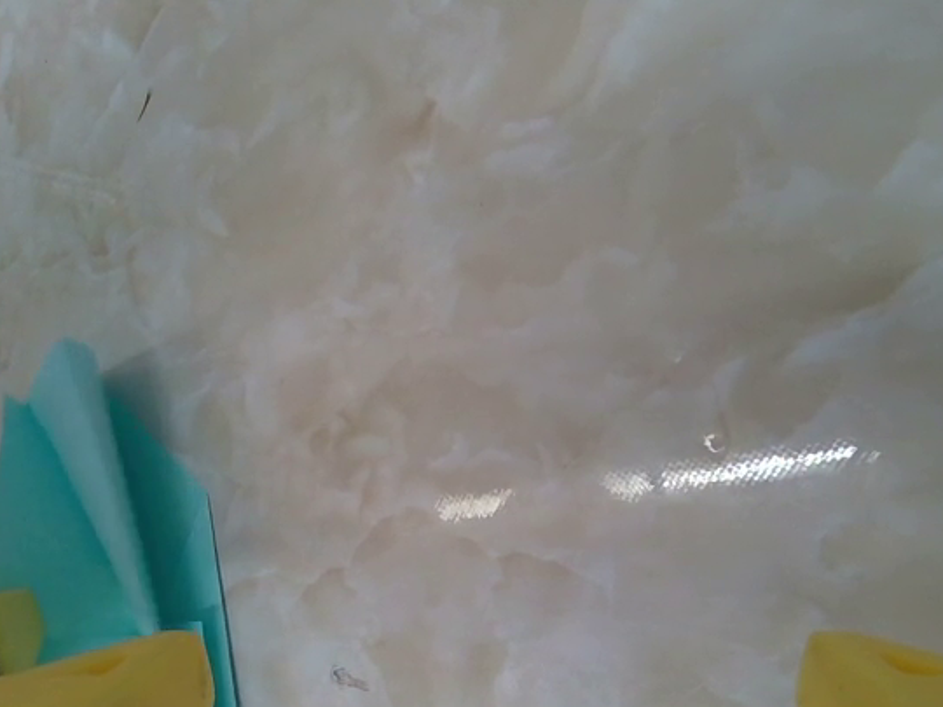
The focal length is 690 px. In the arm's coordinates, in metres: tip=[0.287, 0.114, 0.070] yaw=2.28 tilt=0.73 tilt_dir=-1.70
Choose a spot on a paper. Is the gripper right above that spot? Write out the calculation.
Paper: pixel (100, 521)
Going straight down, the gripper lands at: (652, 587)
Offset right in the picture ≈ -0.183 m
Offset up in the picture ≈ 0.006 m
Picture right, in the arm's axes = (cos(yaw), sin(yaw)) = (cos(2.28), sin(2.28)) = (-0.651, 0.759)
Picture up, in the arm's axes = (-sin(yaw), cos(yaw)) = (-0.759, -0.651)
Move = offset right × picture right + offset up × picture up = -0.183 × (-0.651, 0.759) + 0.006 × (-0.759, -0.651) = (0.115, -0.143) m
Goal = tip + move = (0.287, 0.114) + (0.115, -0.143) = (0.402, -0.029) m
Length of the move = √(0.115² + (-0.143)²) = 0.184 m
Lined up (within 0.02 m)? 0.184 ≥ 0.02, so no
